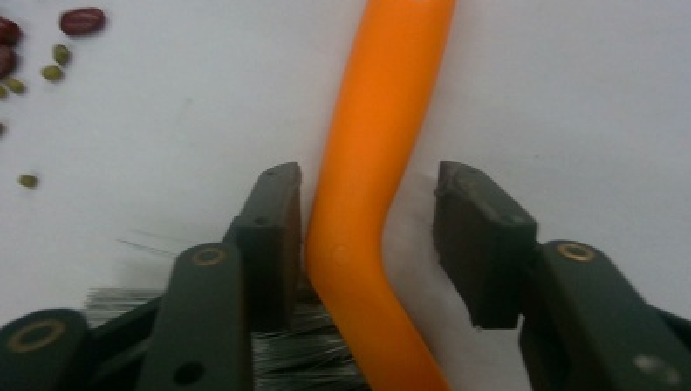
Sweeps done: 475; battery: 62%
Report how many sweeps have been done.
475 sweeps
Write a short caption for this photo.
A robot gripper's dark jaws sit open on either side of a bent orange handle, with beans scattered nearby.
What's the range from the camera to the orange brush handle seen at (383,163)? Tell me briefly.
Estimated at 9.7 centimetres.
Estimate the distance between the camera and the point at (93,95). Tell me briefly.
11.6 centimetres or so.
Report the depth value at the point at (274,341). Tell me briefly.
Around 9.4 centimetres.
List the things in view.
In view are a bent orange handle, dark gripper jaws, grey bristles, a few dark red beans and some small green beans on a white surface.
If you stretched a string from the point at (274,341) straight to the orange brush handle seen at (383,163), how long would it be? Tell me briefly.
Approximately 5.2 centimetres.
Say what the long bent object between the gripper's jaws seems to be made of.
It seems to be made of smooth plastic.
